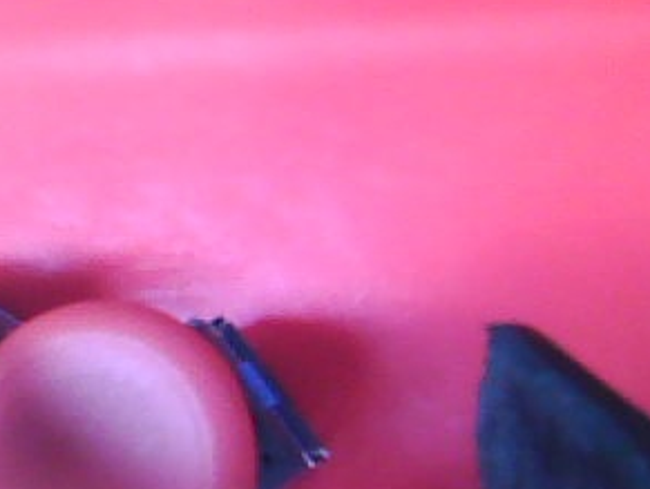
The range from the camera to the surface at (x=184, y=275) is 21.2 cm.
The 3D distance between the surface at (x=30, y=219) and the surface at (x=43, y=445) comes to 9.0 cm.
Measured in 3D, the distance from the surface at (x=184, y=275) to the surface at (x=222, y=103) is 3.5 cm.
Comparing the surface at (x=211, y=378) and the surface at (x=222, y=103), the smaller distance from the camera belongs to the surface at (x=211, y=378).
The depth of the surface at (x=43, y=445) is 13.4 cm.
